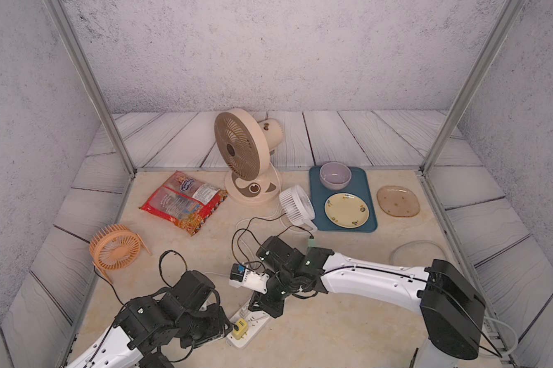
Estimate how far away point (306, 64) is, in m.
0.957
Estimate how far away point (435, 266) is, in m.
0.486
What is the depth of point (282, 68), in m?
0.970
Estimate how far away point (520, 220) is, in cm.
82.4
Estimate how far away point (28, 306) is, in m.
0.719
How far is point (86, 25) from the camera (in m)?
0.864
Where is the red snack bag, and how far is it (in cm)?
(187, 202), 107.3 cm
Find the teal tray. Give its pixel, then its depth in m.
(352, 208), 1.095 m
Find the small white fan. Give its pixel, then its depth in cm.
(297, 204), 96.7 cm
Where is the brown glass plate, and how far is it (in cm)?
(397, 201), 112.9 cm
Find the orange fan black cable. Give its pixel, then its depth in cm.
(92, 265), 87.7 cm
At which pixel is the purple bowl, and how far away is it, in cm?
(334, 175), 116.7 cm
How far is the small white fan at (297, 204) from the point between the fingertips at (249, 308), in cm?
34.5
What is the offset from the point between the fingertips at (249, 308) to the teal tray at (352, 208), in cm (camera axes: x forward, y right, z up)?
31.2, 35.0, 23.5
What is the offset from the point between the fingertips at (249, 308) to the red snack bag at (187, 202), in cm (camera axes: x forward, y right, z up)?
29.0, -22.4, 25.6
